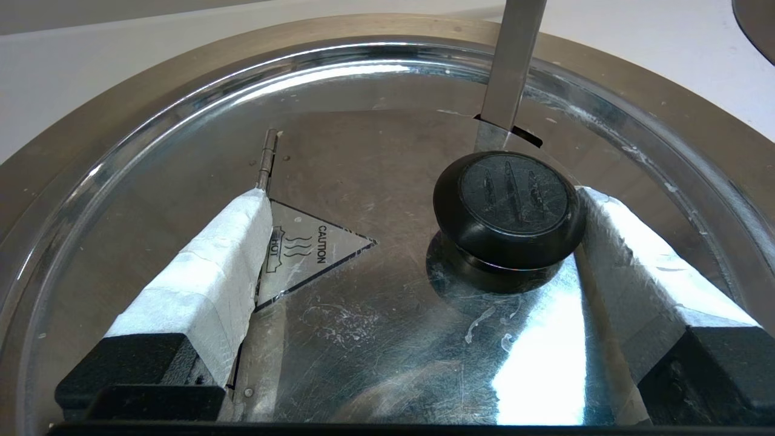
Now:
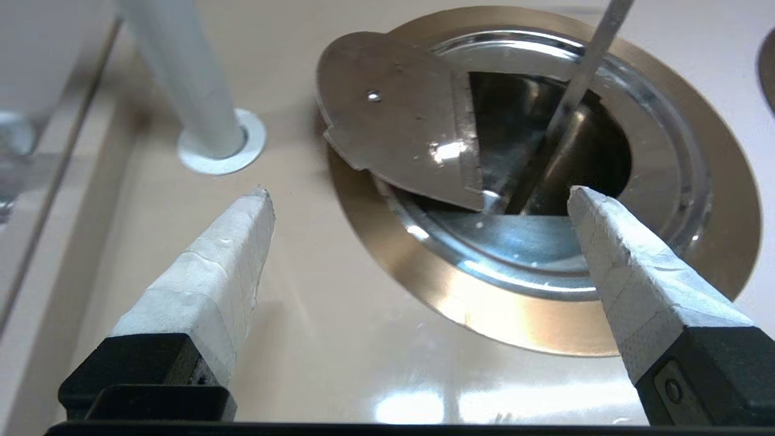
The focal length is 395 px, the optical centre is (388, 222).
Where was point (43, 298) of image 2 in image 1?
out of view
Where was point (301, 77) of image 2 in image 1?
out of view
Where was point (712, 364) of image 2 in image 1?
on the gripper
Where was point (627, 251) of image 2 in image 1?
on the gripper
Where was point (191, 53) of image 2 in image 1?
out of view
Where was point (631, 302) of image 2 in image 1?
on the gripper
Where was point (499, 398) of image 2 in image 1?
out of view
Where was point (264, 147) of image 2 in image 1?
out of view
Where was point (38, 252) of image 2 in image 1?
out of view
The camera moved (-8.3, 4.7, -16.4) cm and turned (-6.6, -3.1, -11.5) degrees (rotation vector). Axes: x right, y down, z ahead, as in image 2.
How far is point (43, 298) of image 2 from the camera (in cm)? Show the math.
In image 1: out of view, so can't triangulate
Estimated depth ~ 20.1 cm
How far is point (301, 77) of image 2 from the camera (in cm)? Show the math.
In image 1: out of view, so can't triangulate
Estimated depth ~ 32.0 cm
